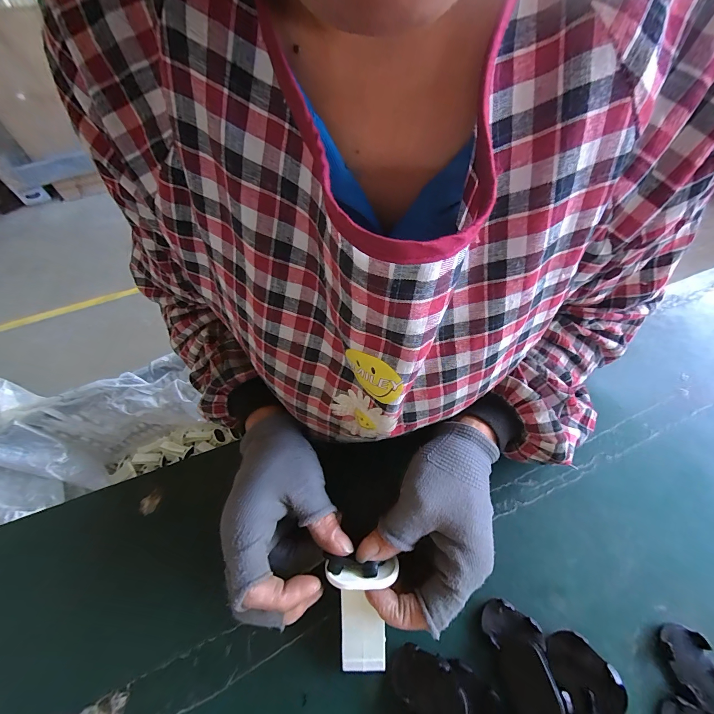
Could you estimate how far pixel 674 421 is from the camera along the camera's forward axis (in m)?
0.314

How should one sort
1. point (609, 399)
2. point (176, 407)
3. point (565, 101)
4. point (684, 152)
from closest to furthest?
point (565, 101) < point (684, 152) < point (609, 399) < point (176, 407)

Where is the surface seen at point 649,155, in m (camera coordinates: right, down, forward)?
(0.133, -0.091, 0.142)

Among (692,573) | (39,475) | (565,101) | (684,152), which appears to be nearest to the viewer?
(565,101)

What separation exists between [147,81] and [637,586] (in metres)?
0.453

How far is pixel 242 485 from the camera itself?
8.68 inches

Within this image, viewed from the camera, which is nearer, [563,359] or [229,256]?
[229,256]

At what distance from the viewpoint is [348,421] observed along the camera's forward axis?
0.735ft

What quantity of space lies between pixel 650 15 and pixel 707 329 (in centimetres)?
43.1

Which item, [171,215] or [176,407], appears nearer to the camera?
[171,215]

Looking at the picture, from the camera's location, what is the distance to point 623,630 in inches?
8.87

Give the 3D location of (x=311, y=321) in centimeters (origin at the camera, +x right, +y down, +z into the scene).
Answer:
(-2.8, -2.2, 19.1)

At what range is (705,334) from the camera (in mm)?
375

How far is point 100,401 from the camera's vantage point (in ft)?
2.322

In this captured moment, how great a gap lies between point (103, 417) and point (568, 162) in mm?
975

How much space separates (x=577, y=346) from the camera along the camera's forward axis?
0.931 ft

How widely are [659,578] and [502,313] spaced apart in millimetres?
257

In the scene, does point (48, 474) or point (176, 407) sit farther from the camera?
point (176, 407)

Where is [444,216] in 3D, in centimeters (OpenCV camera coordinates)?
(4.1, -6.5, 14.5)

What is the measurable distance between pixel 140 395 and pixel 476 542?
0.779m

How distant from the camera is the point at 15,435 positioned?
2.159 feet

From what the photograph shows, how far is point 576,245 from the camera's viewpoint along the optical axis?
15.7cm

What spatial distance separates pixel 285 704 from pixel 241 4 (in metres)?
0.378
